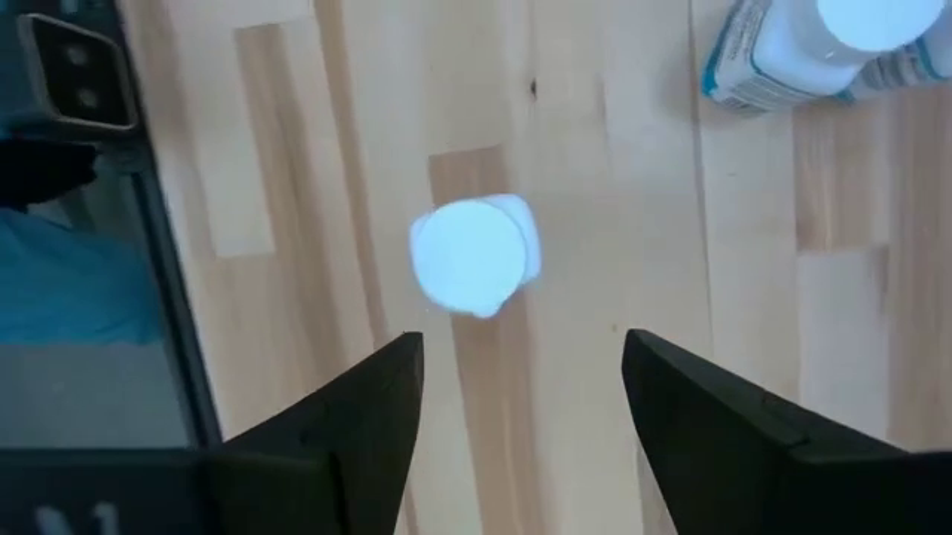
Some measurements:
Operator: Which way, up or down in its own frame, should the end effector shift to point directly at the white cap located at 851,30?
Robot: up
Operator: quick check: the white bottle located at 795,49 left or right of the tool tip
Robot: right
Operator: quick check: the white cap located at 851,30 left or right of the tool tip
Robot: right
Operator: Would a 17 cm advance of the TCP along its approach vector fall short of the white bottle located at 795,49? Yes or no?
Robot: no
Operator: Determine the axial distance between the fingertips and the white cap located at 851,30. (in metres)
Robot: around 0.07 m
